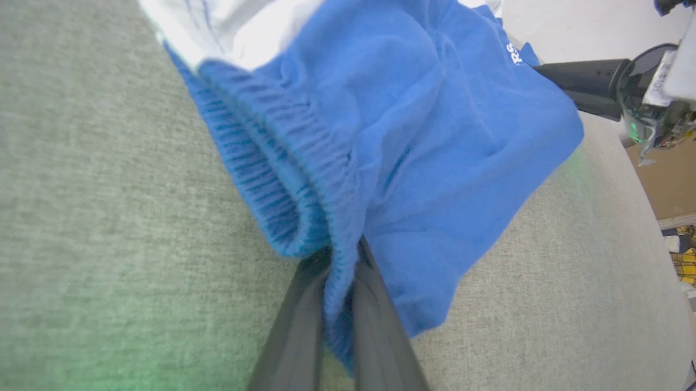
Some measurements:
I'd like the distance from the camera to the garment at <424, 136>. 4.6 inches
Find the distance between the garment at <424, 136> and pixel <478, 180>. 1.4 inches
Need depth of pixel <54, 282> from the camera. 2.5 inches
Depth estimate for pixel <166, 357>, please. 2.8 inches
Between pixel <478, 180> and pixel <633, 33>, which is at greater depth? pixel <633, 33>
